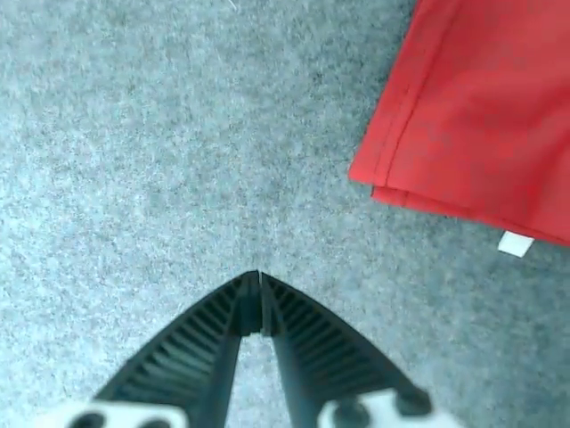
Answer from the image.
the small white tag breadth:
16 millimetres
the small white tag z-depth:
222 millimetres
